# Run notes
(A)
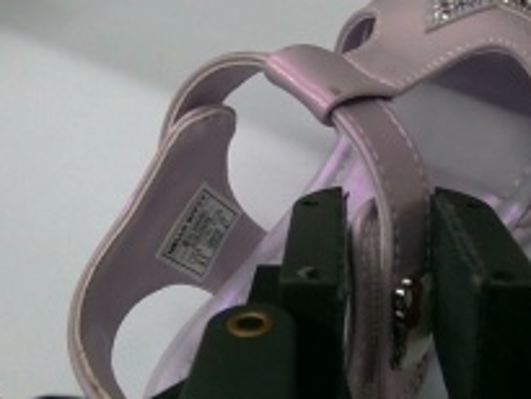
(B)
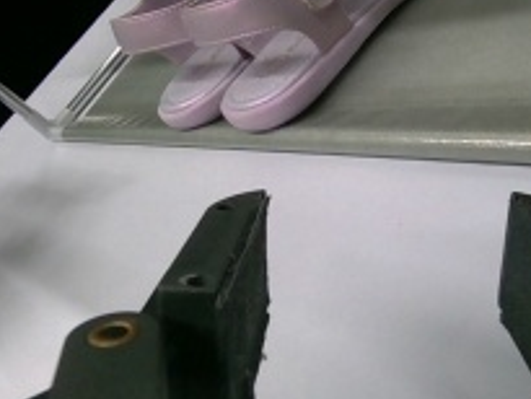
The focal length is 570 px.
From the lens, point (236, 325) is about 7.9 centimetres away.
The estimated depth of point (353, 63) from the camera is 25.5 centimetres.
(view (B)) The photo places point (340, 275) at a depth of 18.5 centimetres.
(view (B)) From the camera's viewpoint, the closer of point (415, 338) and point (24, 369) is point (415, 338).
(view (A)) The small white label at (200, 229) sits 12.0 centimetres from the camera.
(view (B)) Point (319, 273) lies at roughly 19.2 centimetres from the camera.
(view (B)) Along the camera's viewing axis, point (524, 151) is 15.9 centimetres out.
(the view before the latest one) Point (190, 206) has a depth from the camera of 11.1 centimetres.
